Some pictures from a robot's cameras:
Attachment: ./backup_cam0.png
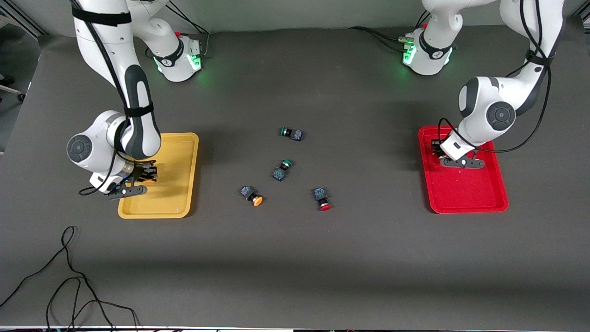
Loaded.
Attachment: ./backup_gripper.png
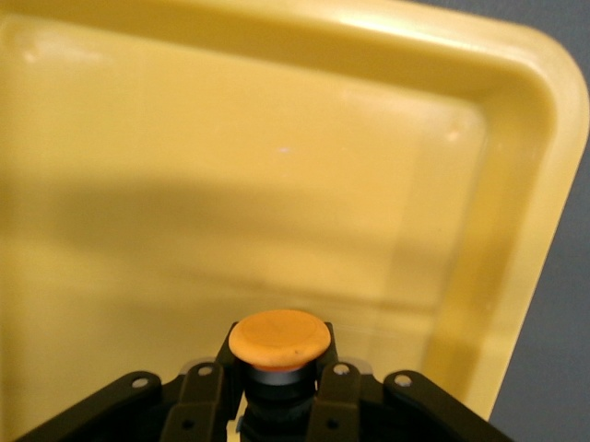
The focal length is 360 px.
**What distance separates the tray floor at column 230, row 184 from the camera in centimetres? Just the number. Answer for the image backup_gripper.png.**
16.6

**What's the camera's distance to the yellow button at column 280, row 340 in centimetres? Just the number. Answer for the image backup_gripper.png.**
12.8

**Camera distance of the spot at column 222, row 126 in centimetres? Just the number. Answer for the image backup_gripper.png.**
16.0

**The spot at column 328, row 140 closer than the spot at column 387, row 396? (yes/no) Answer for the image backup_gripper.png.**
No

